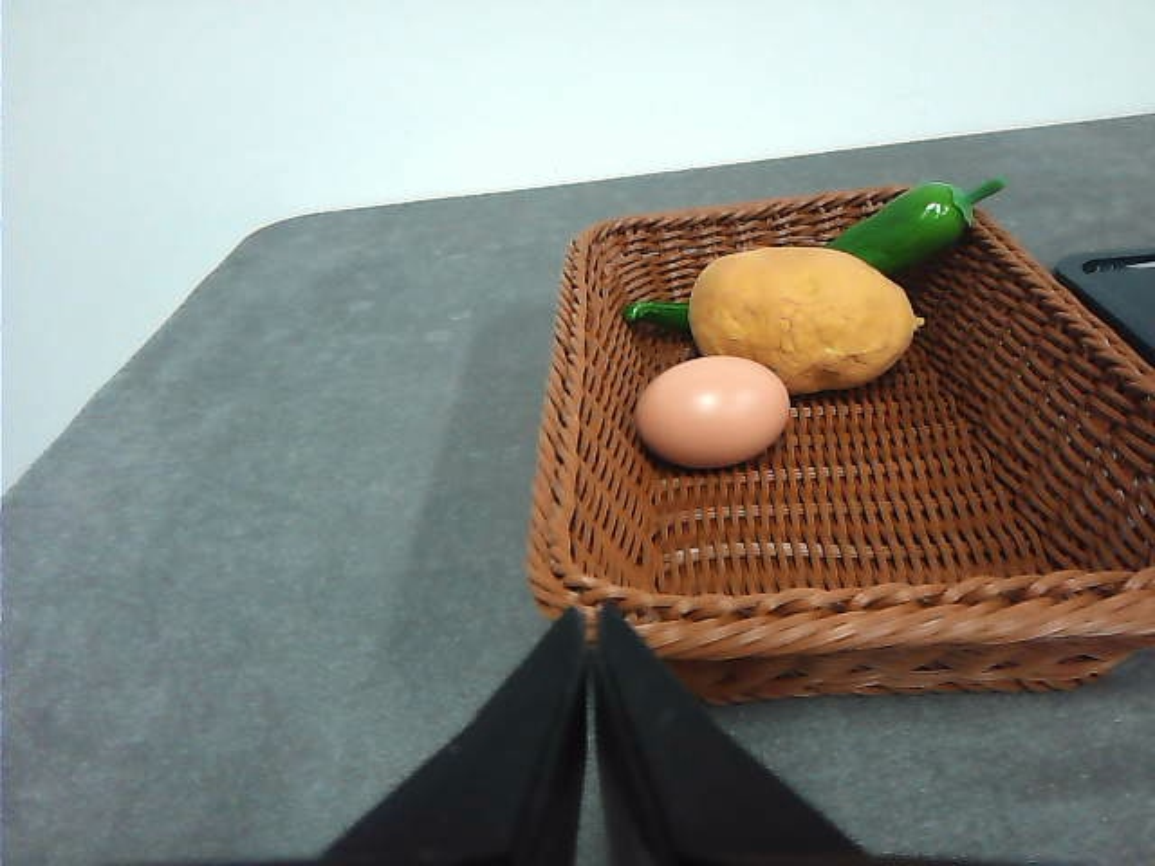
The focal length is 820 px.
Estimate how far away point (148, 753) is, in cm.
25.6
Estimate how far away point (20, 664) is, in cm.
29.4
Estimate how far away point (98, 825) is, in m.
0.237
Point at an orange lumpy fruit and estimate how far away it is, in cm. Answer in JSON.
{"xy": [802, 318], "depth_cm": 32.6}
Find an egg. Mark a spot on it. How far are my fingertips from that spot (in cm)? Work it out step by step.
Where the fingertips would meet: pixel (597, 630), depth ~ 12.3 cm
Egg: pixel (711, 412), depth ~ 30.5 cm
Ahead = object depth - fingertip depth = 30.5 - 12.3 = 18.2 cm
Right of the fingertips ~ 4.4 cm
Down from the fingertips ~ -3.8 cm
Total distance = sqrt(ahead**2 + right**2 + down**2) = sqrt(18.2**2 + 4.4**2 + (-3.8)**2) = 19.1 cm
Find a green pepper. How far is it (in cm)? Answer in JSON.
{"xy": [910, 230], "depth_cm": 36.7}
